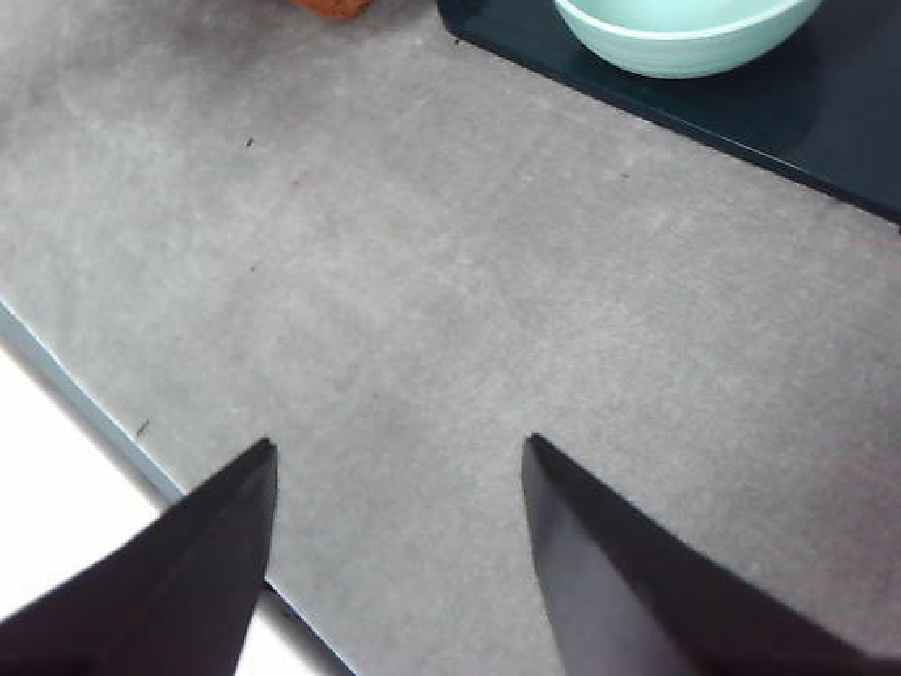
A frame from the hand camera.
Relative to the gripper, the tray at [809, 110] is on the right.
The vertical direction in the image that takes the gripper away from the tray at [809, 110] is down.
